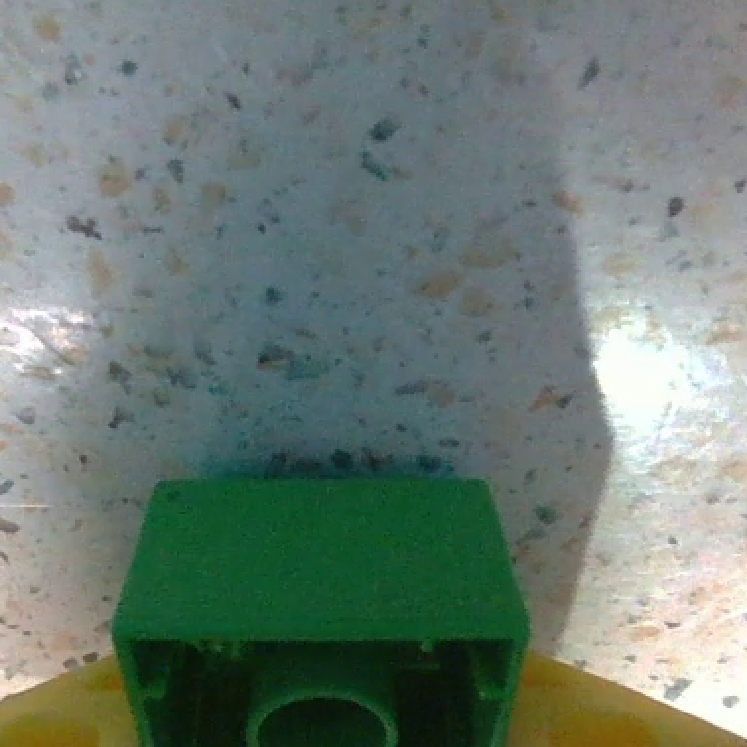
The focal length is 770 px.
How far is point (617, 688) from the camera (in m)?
0.077
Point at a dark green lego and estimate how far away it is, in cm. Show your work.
Position in the image: (322, 637)
Opposite edges: (123, 672), (519, 672)
Size in pixels = 519 - 123 = 396 px
Real size ~ 3.3 cm
Distance = focal length * real size / size in pixels = 770 * 3.3 / 396 = 6.4 cm
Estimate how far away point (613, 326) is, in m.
0.068
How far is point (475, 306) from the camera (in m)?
0.068
